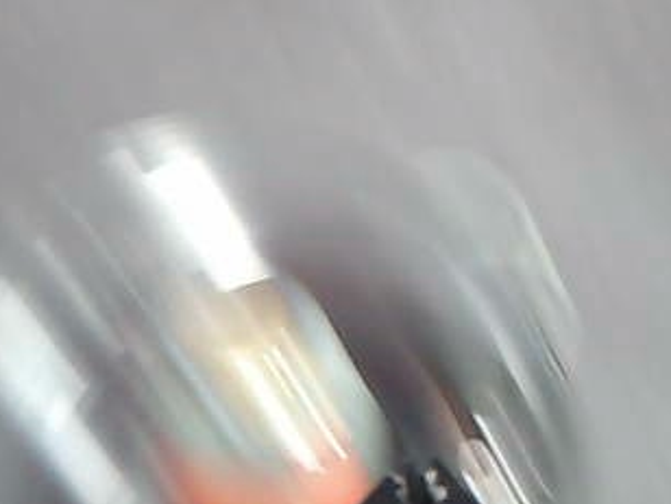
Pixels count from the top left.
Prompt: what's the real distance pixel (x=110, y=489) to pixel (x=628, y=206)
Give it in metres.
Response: 0.368 metres.

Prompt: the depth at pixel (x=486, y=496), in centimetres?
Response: 46.6 centimetres.

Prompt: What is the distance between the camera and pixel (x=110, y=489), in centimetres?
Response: 43.8 centimetres.

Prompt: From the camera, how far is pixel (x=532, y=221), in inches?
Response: 24.3 inches.

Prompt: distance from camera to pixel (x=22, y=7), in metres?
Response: 0.716 metres.

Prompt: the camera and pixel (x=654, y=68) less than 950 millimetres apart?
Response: Yes.

